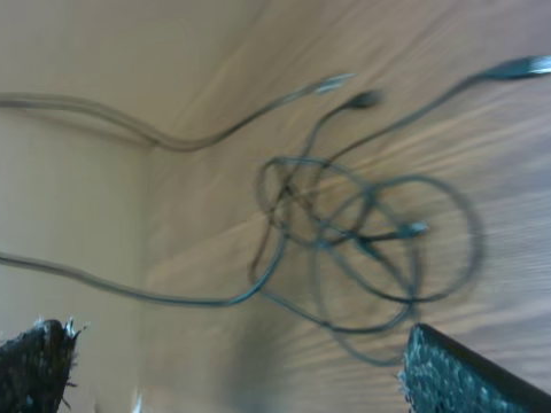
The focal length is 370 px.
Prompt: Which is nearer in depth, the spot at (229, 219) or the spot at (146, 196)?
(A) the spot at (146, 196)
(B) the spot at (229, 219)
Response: (B)

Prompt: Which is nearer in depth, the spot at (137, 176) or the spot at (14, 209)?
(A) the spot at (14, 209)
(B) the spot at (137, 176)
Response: (A)

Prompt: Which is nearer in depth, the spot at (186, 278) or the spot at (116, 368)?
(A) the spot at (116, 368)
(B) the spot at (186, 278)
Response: (B)

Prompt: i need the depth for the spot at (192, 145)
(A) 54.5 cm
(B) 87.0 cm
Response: (B)

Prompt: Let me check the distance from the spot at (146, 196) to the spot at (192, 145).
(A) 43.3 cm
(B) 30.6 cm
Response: (B)

